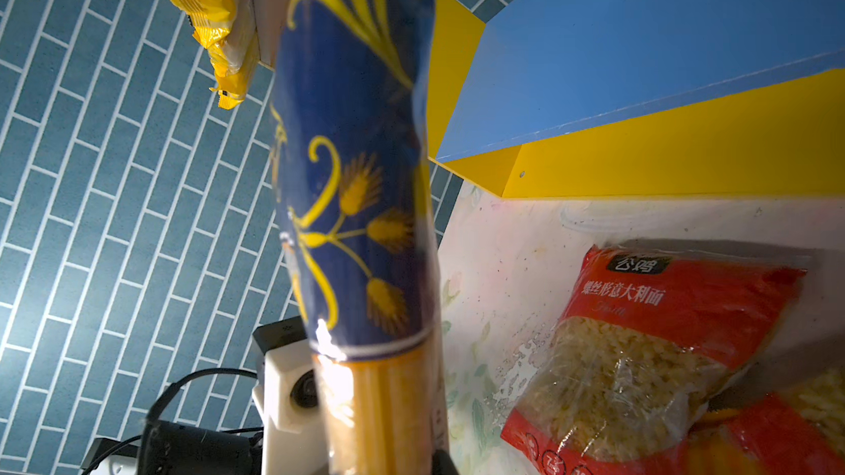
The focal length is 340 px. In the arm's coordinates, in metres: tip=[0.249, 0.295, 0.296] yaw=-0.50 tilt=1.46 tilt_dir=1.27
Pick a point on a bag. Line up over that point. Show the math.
Bag: pixel (667, 320)
Where the gripper would land: below the picture
Offset right in the picture: about 0.024 m
Offset up in the picture: about 0.126 m
Picture right, in the arm's axes = (cos(yaw), sin(yaw)) = (cos(-0.50), sin(-0.50)) = (0.878, -0.479)
Picture up, in the arm's axes = (-sin(yaw), cos(yaw)) = (0.479, 0.878)
Move = offset right * picture right + offset up * picture up = 0.024 * (0.878, -0.479) + 0.126 * (0.479, 0.878) = (0.081, 0.099) m
Target = tip + move = (0.249, 0.295) + (0.081, 0.099) = (0.330, 0.394) m
Length of the move = sqrt(0.081^2 + 0.099^2) = 0.128 m
Lined up before moving (within 0.02 m)? 0.128 >= 0.02, so no
